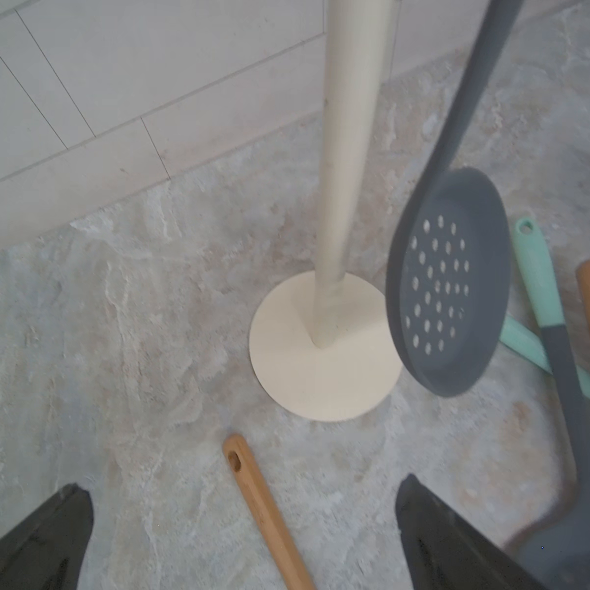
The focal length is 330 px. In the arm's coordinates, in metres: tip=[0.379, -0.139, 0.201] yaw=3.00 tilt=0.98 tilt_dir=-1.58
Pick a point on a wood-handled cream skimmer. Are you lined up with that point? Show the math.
Wood-handled cream skimmer: pixel (260, 490)
Spot straight below the gripper: (294, 497)
Error right in the picture ≈ -0.024 m
Error up in the picture ≈ 0.005 m
Picture right, in the arm's axes = (cos(yaw), sin(yaw)) = (cos(3.00), sin(3.00)) = (-0.990, 0.141)
Picture up, in the arm's axes = (-sin(yaw), cos(yaw)) = (-0.141, -0.990)
Move = error right × picture right + error up × picture up = -0.024 × (-0.990, 0.141) + 0.005 × (-0.141, -0.990) = (0.023, -0.008) m
Goal = tip + move = (0.379, -0.139) + (0.023, -0.008) = (0.402, -0.147) m
Length of the move = √(0.023² + (-0.008)²) = 0.024 m
Lined up (within 0.02 m)? 0.024 ≥ 0.02, so no
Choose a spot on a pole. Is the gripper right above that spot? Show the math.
Pole: pixel (343, 153)
Spot straight below the gripper: (294, 497)
Error right in the picture ≈ 0.043 m
Error up in the picture ≈ 0.112 m
Picture right, in the arm's axes = (cos(yaw), sin(yaw)) = (cos(3.00), sin(3.00)) = (-0.990, 0.141)
Picture up, in the arm's axes = (-sin(yaw), cos(yaw)) = (-0.141, -0.990)
Move = error right × picture right + error up × picture up = 0.043 × (-0.990, 0.141) + 0.112 × (-0.141, -0.990) = (-0.058, -0.105) m
Goal = tip + move = (0.379, -0.139) + (-0.058, -0.105) = (0.321, -0.244) m
Length of the move = √((-0.058)² + (-0.105)²) = 0.120 m
Lined up (within 0.02 m)? 0.120 ≥ 0.02, so no
